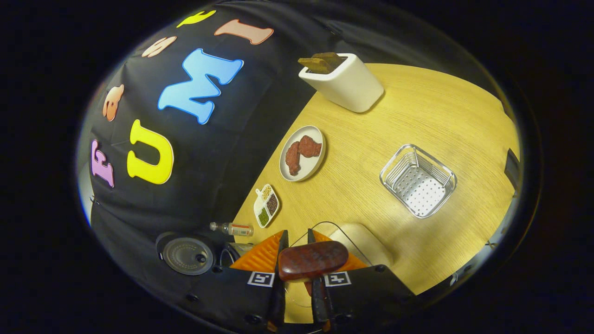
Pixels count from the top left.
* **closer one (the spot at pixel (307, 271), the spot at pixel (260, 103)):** the spot at pixel (307, 271)
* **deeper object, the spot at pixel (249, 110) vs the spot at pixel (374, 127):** the spot at pixel (249, 110)
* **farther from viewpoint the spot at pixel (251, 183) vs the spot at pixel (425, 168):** the spot at pixel (251, 183)
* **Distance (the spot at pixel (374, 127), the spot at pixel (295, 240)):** 16.9 inches
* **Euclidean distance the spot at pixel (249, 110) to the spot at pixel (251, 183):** 17.0 inches
